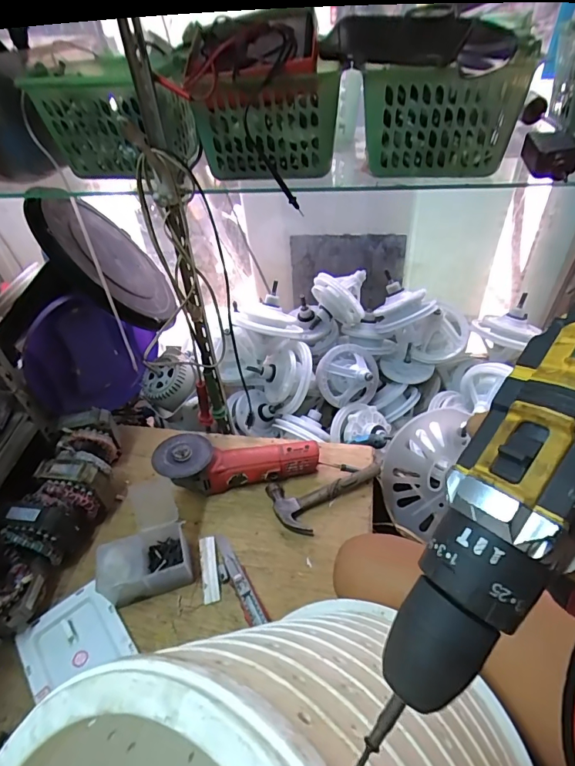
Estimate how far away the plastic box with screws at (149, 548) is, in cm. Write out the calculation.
Endpoints: (144, 481), (144, 599)
Actual size: about 18.1 cm
Apparent size = 599 - 481 = 118 px
Focal length: about 430 px
Distance = focal length * actual size / apparent size = 430 * 18.1 / 118 = 66.0 cm
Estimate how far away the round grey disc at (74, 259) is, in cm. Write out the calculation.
Endpoints: (25, 199), (172, 317)
Actual size: about 35.2 cm
Apparent size = sqrt((172 - 25)^2 + (317 - 199)^2) = 189 px
Distance = focal length * actual size / apparent size = 430 * 35.2 / 189 = 80.1 cm
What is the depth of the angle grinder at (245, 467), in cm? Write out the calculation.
Endpoints: (151, 459), (316, 470)
Actual size: about 29.3 cm
Apparent size = sqrt((316 - 151)^2 + (470 - 459)^2) = 165 px
Distance = focal length * actual size / apparent size = 430 * 29.3 / 165 = 76.4 cm
